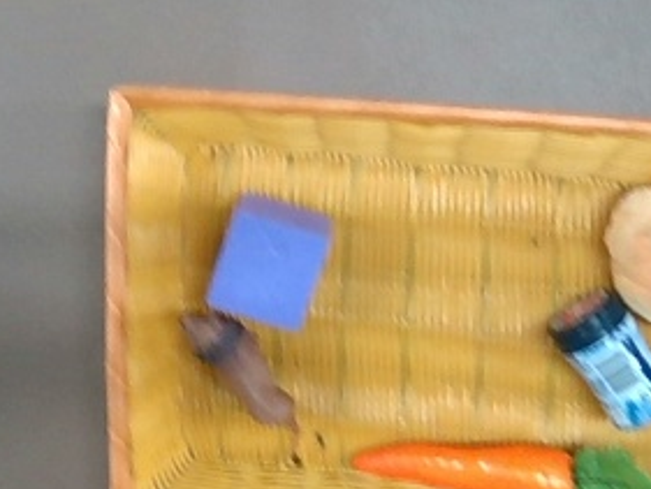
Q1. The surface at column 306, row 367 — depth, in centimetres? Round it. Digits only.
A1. 60

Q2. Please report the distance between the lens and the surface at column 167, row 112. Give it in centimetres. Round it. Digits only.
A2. 53

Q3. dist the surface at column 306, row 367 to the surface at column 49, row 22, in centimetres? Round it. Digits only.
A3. 28

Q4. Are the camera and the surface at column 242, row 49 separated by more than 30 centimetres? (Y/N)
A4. Y

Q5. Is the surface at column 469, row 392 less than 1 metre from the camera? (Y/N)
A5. Y

